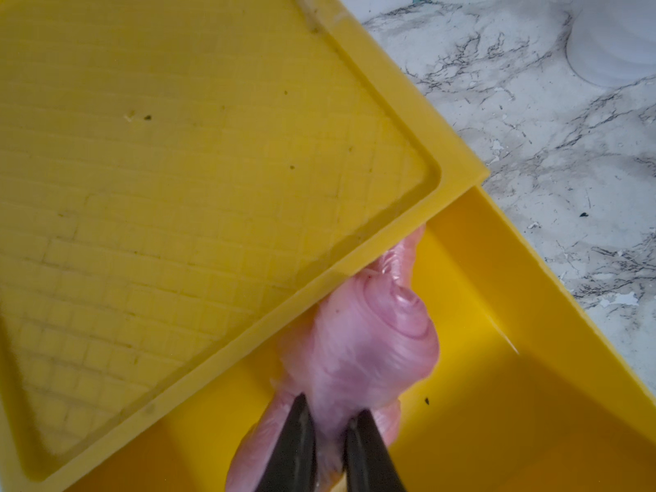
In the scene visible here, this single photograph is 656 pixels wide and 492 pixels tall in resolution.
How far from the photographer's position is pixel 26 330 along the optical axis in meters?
0.10

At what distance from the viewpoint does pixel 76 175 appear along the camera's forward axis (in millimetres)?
106

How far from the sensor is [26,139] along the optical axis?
110mm

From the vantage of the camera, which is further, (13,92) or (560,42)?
(560,42)

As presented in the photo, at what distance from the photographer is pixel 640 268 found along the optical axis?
259mm

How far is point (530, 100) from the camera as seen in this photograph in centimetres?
29.5

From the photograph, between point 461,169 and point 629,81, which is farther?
point 629,81

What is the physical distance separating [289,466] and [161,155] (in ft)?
0.34

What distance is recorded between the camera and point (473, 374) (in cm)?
18.1

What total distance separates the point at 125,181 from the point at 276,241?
0.07 metres

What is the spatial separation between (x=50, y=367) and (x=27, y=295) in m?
0.03

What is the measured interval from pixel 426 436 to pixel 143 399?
167 mm

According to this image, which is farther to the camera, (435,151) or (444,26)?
(444,26)

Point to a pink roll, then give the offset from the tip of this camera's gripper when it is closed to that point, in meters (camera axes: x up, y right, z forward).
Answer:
(363,349), offset (0.026, 0.010, -0.020)

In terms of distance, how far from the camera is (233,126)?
10.3 cm

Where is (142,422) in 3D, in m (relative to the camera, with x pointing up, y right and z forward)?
(-0.049, -0.055, 0.080)

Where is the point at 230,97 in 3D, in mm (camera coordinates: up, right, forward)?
(53, -37, 106)

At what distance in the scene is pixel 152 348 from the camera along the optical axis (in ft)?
0.29
